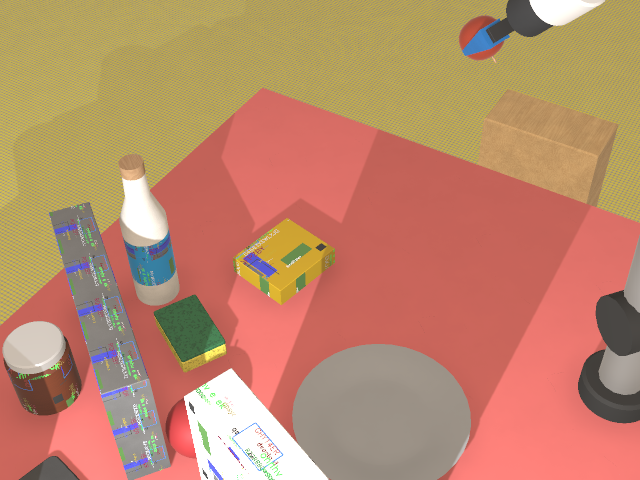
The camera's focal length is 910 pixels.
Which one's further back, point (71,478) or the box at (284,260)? The box at (284,260)
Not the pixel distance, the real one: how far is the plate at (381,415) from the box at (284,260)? 10.6 in
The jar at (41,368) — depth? 41.9 in
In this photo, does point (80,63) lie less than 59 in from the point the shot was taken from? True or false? False
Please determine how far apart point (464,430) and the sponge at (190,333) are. 14.5 in
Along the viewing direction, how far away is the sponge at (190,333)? 46.5 in
